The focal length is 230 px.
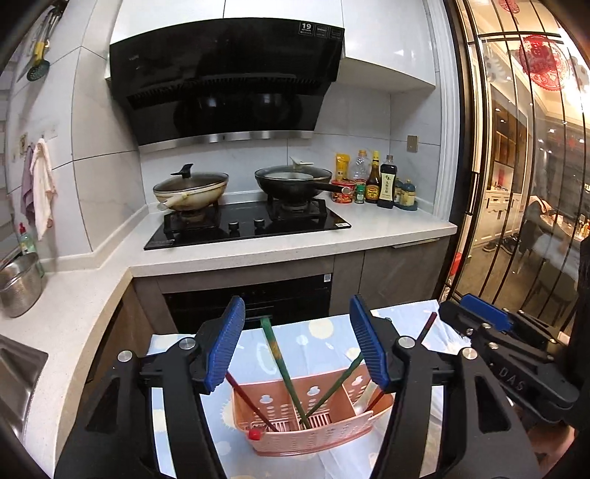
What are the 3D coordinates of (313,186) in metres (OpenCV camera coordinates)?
(0.066, -0.189, 0.795)

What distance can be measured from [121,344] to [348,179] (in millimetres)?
1232

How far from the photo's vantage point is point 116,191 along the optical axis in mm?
695

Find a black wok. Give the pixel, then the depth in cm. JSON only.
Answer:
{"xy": [295, 181], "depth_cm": 80.3}

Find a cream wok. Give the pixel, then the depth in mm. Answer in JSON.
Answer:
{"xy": [190, 189], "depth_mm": 723}

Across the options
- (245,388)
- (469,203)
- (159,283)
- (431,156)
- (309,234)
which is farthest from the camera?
(431,156)

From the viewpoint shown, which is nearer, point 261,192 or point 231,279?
point 231,279

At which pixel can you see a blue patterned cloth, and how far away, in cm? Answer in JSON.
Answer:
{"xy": [325, 331], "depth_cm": 44.2}

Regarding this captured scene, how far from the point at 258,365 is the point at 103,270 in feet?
1.902

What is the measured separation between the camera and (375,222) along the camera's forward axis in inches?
35.18

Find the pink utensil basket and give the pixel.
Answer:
(313, 436)

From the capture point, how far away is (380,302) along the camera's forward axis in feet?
3.028

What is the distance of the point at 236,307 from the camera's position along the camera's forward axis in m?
0.113

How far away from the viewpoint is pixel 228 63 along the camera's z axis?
596mm

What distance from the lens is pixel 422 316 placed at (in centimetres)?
46.9

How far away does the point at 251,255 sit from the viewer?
65.4 centimetres

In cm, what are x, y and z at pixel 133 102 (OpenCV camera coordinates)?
(-66.7, -56.2, 62.8)

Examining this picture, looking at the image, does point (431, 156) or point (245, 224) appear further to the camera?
point (431, 156)

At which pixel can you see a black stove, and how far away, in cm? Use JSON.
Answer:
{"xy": [247, 224], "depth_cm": 84.8}

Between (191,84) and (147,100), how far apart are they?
21.9cm

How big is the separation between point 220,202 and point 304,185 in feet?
1.682

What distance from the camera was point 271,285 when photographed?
737mm

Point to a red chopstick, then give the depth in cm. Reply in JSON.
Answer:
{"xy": [245, 396], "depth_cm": 19.7}
